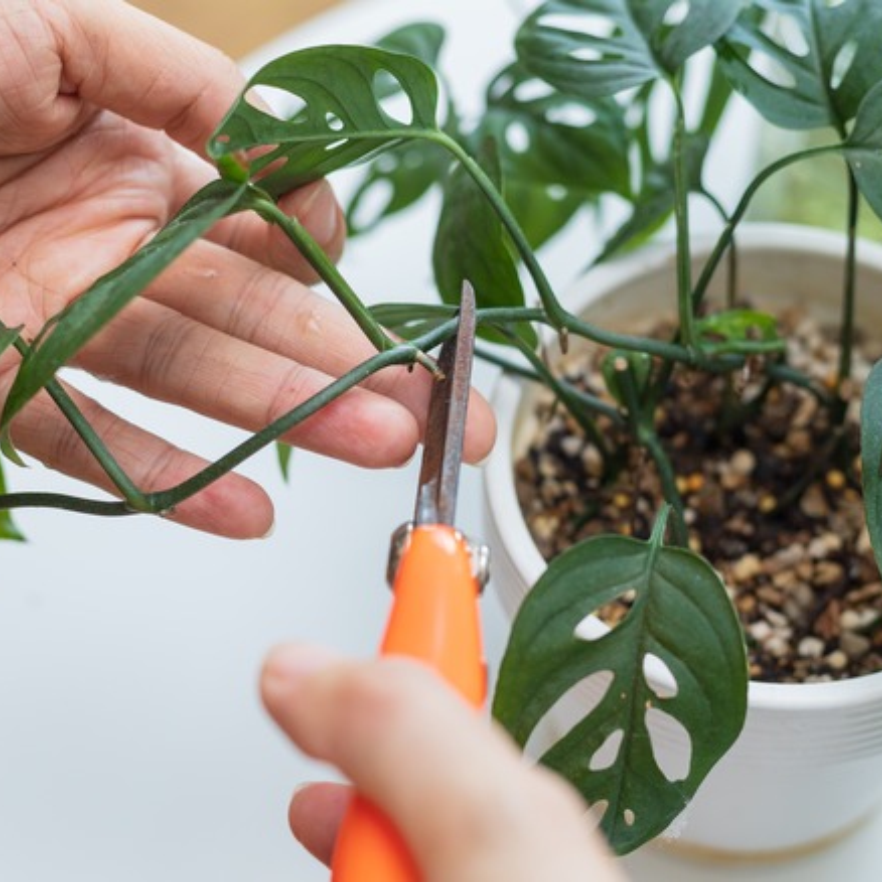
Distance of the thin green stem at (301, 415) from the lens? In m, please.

About 0.522 m.

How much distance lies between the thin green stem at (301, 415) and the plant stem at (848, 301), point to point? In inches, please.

Around 6.1 in, point to point.

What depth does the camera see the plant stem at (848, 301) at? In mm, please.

The depth is 601 mm.

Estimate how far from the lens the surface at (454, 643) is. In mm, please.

It's about 468 mm away.

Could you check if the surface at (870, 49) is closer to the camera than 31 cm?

No

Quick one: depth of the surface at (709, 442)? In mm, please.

The camera is 650 mm from the surface at (709, 442).

